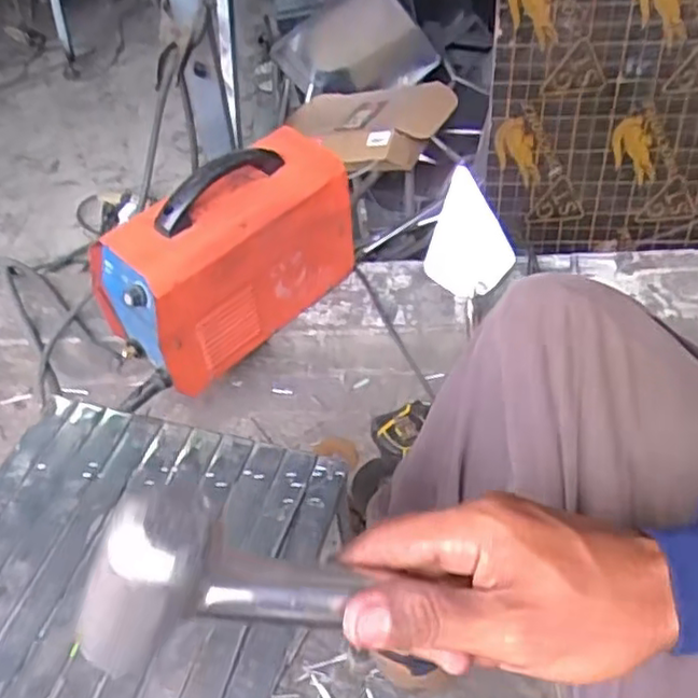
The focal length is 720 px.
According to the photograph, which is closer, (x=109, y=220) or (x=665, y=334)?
(x=665, y=334)

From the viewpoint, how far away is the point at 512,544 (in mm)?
277

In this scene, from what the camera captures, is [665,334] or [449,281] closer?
[665,334]

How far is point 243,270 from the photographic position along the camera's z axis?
89.5 centimetres

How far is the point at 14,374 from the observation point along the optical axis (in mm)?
1064

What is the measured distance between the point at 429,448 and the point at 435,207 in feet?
2.79

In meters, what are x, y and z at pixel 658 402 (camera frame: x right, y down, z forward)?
(0.191, 0.033, 0.442)

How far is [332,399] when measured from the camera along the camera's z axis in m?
1.05

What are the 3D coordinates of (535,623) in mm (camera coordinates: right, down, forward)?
(69, 101, 265)

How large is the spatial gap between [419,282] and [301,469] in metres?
0.58

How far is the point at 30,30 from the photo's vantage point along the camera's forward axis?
240.6cm

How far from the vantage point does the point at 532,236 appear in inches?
45.40

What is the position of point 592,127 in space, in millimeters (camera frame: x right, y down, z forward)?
(359, -326, 1056)

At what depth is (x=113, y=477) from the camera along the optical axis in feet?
1.71

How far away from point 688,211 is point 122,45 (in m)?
2.04

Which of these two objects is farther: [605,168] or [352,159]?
[352,159]

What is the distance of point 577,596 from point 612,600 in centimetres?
1.3

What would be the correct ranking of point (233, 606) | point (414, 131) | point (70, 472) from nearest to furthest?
1. point (233, 606)
2. point (70, 472)
3. point (414, 131)

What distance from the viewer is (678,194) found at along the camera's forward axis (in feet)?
3.65

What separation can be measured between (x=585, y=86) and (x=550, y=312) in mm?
694

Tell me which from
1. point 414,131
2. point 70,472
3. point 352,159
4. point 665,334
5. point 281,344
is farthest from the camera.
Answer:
point 414,131

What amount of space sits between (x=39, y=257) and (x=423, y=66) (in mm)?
1021

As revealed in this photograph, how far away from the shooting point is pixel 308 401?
1.05m
